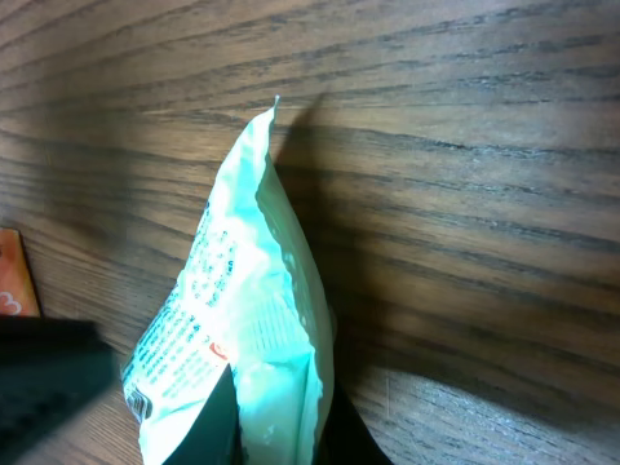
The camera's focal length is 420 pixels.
pixel (25, 363) farther than pixel (287, 435) by:
3.8 cm
distance camera to pixel (571, 258):
7.3 cm
farther of pixel (568, 186) and pixel (23, 353):
Pixel (23, 353)
pixel (522, 92) depth:
7.0 cm
pixel (521, 390) camera depth:
8.4 cm
